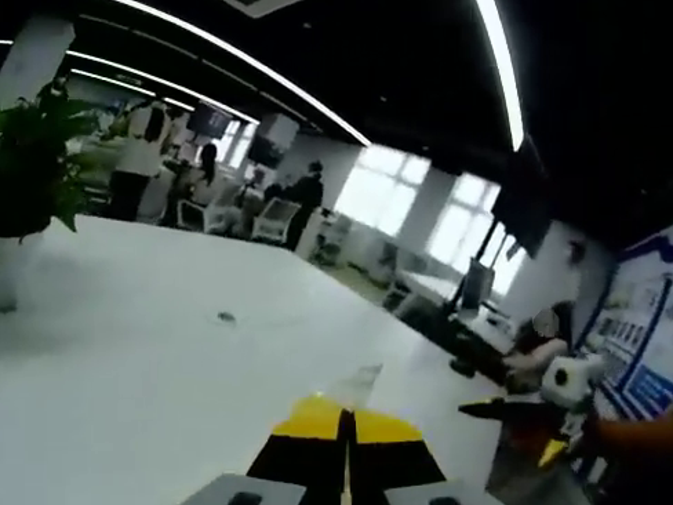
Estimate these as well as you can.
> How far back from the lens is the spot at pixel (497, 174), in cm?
From the lens, the spot at pixel (497, 174) is about 427.7 centimeters away.
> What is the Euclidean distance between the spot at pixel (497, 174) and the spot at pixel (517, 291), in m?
The direct distance between the spot at pixel (497, 174) and the spot at pixel (517, 291) works out to 1.978 meters.
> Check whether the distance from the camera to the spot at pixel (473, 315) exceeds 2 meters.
nope
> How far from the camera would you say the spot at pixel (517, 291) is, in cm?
Along the camera's viewing axis, the spot at pixel (517, 291) is 380.7 centimeters out.
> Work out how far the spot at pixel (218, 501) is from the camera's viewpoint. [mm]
The range from the camera to the spot at pixel (218, 501) is 42 millimeters.
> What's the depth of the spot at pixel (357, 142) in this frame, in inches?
In this image, the depth of the spot at pixel (357, 142) is roughly 226.1 inches.
